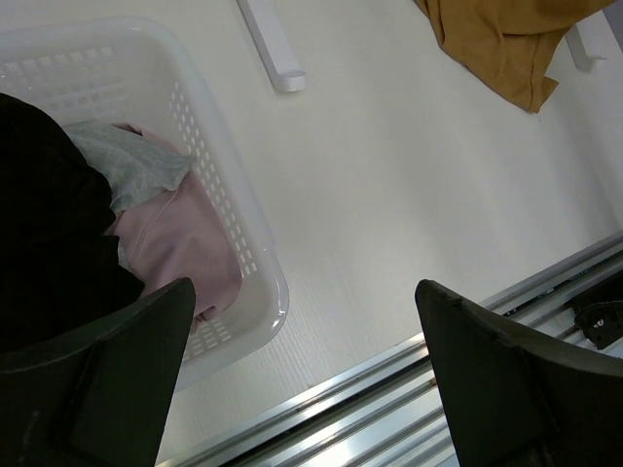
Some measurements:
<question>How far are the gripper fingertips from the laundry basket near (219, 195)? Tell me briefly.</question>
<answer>The distance from the fingertips to the laundry basket near (219, 195) is 153 mm.</answer>
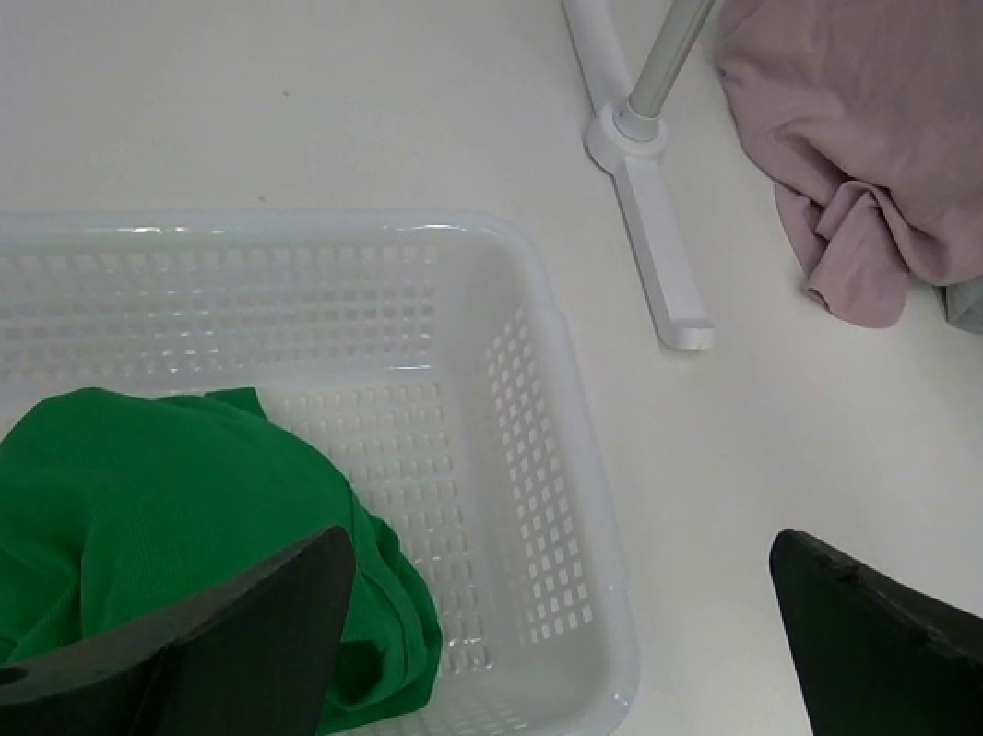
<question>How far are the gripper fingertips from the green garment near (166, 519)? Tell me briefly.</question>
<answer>The distance from the fingertips to the green garment near (166, 519) is 207 mm.</answer>
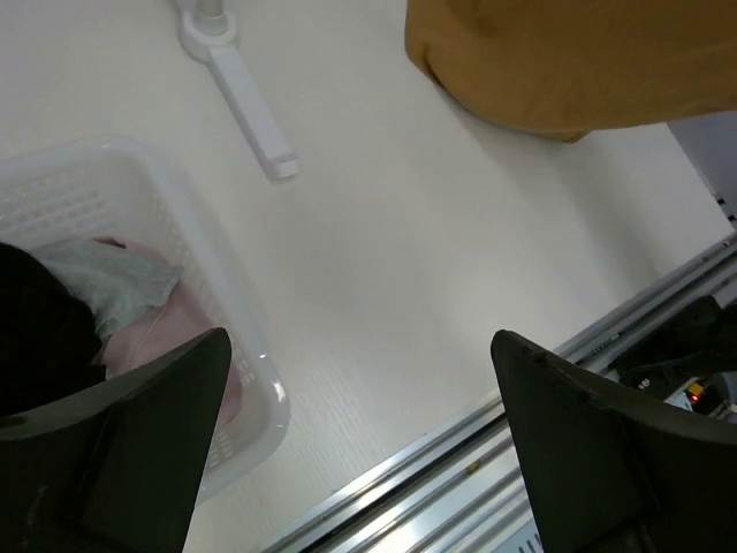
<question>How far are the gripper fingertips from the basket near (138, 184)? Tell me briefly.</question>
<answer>The distance from the fingertips to the basket near (138, 184) is 275 mm.</answer>
